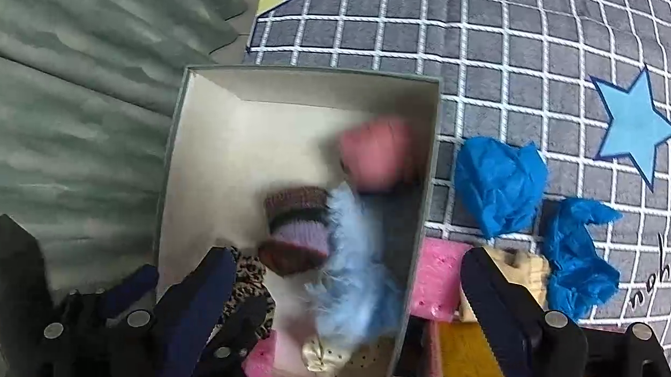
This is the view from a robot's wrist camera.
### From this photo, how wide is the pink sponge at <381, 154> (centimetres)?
approx. 6.2 centimetres

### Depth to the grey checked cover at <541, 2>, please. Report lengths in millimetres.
approx. 277 millimetres

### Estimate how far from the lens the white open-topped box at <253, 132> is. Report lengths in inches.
approx. 12.9 inches

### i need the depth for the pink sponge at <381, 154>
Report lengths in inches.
approx. 9.7 inches

